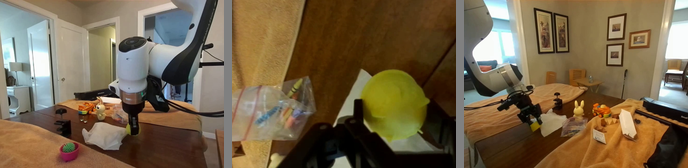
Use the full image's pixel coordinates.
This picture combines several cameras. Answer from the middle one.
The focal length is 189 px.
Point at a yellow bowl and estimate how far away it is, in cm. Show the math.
Position in the image: (393, 104)
Edges: (387, 69), (403, 139)
Apparent size = sqrt((403 - 387)^2 + (139 - 69)^2) = 72 px
True size: about 5.7 cm
Depth = focal length * true size / apparent size = 189 * 5.7 / 72 = 15.0 cm
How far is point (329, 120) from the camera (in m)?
0.28
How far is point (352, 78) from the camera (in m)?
0.24
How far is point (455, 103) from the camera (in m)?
0.19
